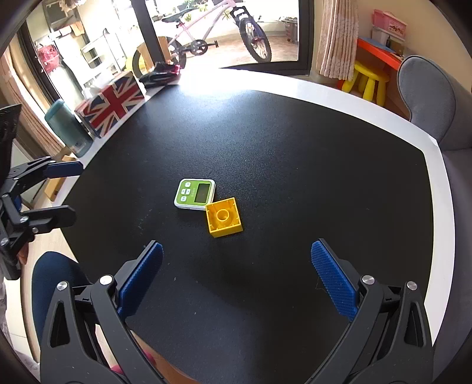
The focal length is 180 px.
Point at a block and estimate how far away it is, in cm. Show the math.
Pixel: (223, 219)
Edge pixels: (218, 201), (227, 235)
Apparent span = √((227 − 218)² + (235 − 201)²) = 35 px
Actual span ≈ 3.6 cm
Depth = focal length × actual span / apparent span = 180 × 3.6 / 35 = 18.5 cm
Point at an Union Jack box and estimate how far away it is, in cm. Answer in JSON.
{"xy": [100, 112], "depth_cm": 31.0}
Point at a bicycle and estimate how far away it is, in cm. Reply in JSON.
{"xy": [254, 37], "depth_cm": 111.7}
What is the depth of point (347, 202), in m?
0.19
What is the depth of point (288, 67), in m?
1.12
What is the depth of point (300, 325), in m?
0.13
